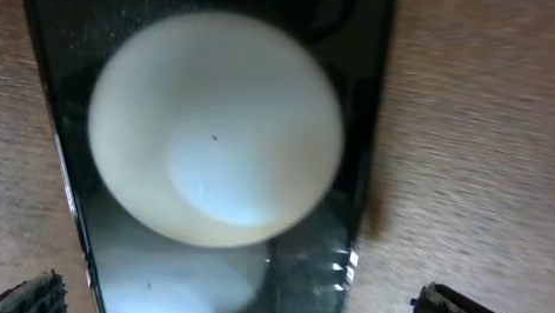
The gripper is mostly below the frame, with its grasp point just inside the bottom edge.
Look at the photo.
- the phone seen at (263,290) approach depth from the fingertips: 10 mm
